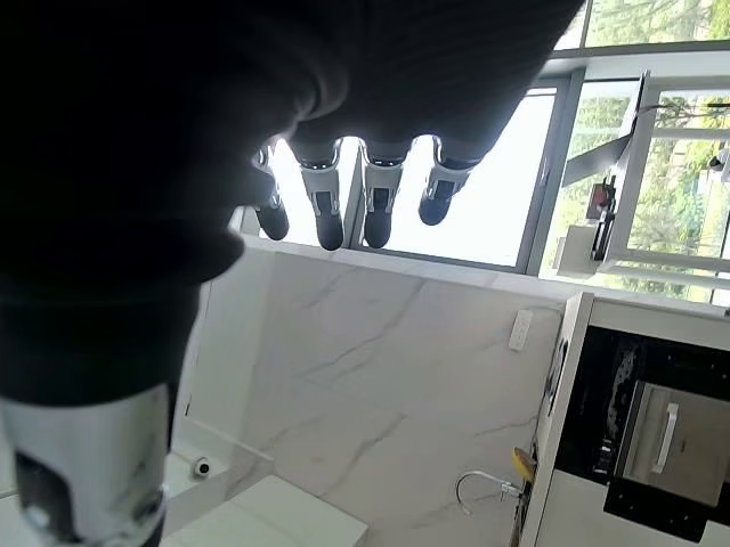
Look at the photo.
When the point at (560, 335) and the point at (427, 487) are compared by camera distance, the farther is the point at (427, 487).
The point at (284, 388) appears at a camera distance of 1.84 m.
When the point at (419, 378) and the point at (228, 260) are compared by camera distance, the farther is the point at (419, 378).
In camera coordinates, the point at (305, 342) has a depth of 1.77 m.
From the lens, the point at (436, 255) is about 1.63 m away.
